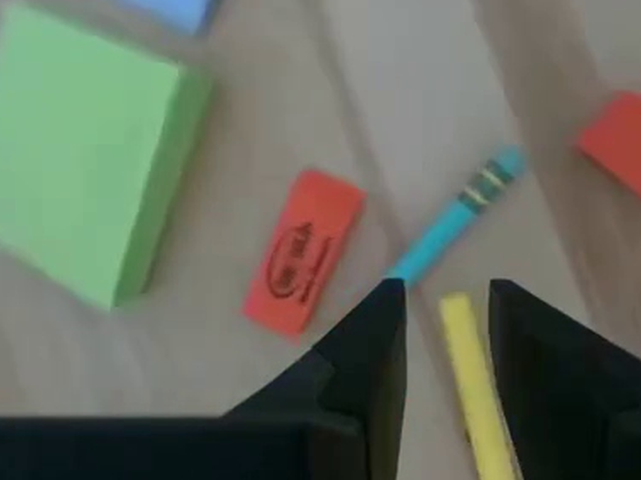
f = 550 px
Shove the orange eraser away from the yellow pencil at pixel (x=479, y=397): does it go right or left in this picture?
1) right
2) left
=> 2) left
If the orange eraser were pushed straight away from the teal pencil at pixel (x=457, y=217), which way would it move from the camera's view, right or left?
1) right
2) left
=> 2) left
